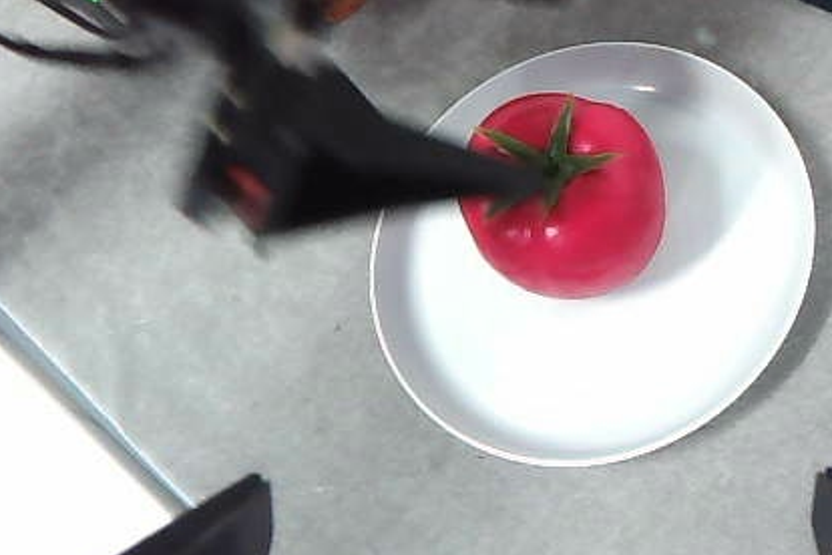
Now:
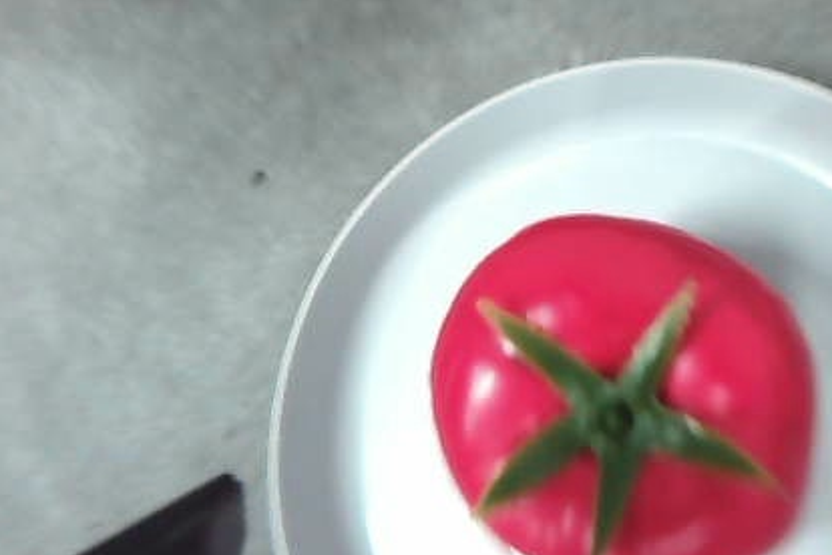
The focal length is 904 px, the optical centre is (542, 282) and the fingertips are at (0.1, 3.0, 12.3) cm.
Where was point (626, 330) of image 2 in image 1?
[548, 123]
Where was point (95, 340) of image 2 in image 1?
[238, 299]
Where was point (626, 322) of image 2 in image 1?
[547, 120]
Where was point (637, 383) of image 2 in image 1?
[556, 146]
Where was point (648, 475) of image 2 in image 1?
[567, 186]
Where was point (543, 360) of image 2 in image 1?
[515, 151]
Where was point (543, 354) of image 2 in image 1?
[514, 148]
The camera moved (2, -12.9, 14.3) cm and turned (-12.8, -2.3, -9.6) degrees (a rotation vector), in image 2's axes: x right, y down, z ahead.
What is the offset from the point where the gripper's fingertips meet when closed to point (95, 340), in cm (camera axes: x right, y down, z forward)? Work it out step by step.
In image 1: (238, 299)
Lens distortion: small
With the camera's turn undone = (238, 299) rotated by (12.8, 2.3, 9.6) degrees = (289, 47)
Parallax in y = 47 - 340 = -293 px
Pixels from centre = 47 - 282 = -235 px
Depth = (focal length * move down - pixels from centre * move ahead) / parallax = (904 * (-12.9) - (-235) * 14.3) / (-293) = (-11661.6 - (-3360.5)) / (-293) = -8301.1 / (-293) = 28.3 cm
Right of the camera = (x - centre x) * depth / focal length = (95 - 542) * 28.3 / 904 = -14.0 cm
Down from the camera = (y - centre y) * depth / focal length = (340 - 282) * 28.3 / 904 = 1.8 cm
From the fingertips = (right, down, depth) - fingertips = (-14.0, 1.8, 28.3) - (0.1, 3.0, 12.3) = (-14.1, -1.2, 16.0) cm
Between the fingers? no
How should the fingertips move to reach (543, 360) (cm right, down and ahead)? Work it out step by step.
In image 1: (515, 151)
Lens distortion: small
With the camera's turn undone = (515, 151) rotated by (12.8, 2.3, 9.6) degrees = (592, -65)
Parallax in y = -65 - 360 = -425 px
Pixels from centre = -65 - 282 = -347 px
Depth = (focal length * move down - pixels from centre * move ahead) / parallax = (904 * (-12.9) - (-347) * 14.3) / (-425) = (-11661.6 - (-4962.1)) / (-425) = -6699.5 / (-425) = 15.8 cm
Right of the camera = (x - centre x) * depth / focal length = (543 - 542) * 15.8 / 904 = 0.0 cm
Down from the camera = (y - centre y) * depth / focal length = (360 - 282) * 15.8 / 904 = 1.4 cm
From the fingertips = (right, down, depth) - fingertips = (0.0, 1.4, 15.8) - (0.1, 3.0, 12.3) = (-0.1, -1.6, 3.5) cm
Between the fingers? no
